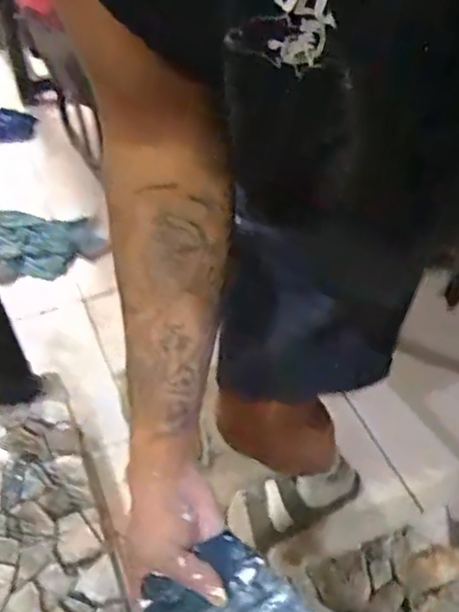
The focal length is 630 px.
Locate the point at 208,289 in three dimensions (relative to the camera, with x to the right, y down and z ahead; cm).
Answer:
(-1.5, -1.0, 43.9)

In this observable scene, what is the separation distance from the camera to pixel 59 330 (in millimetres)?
1403

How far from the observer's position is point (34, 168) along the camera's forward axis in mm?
1927

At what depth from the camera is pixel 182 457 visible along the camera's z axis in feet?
1.46

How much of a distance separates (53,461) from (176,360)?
583 millimetres

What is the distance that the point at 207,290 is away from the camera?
1.440ft

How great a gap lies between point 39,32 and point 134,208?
139.3cm

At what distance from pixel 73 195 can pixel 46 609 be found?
4.684ft

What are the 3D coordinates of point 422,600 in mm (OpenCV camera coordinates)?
(249, 382, 795)

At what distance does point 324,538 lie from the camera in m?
1.02

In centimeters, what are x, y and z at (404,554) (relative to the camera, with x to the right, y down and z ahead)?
(23.4, 33.4, 82.9)

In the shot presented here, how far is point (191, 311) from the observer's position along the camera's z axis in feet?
1.44

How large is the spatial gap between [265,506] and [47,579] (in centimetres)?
37.6

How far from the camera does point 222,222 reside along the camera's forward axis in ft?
1.41

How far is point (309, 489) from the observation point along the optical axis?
950 mm

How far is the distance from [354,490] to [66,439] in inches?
19.35

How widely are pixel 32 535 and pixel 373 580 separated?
18.45 inches

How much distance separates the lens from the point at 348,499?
3.462 feet
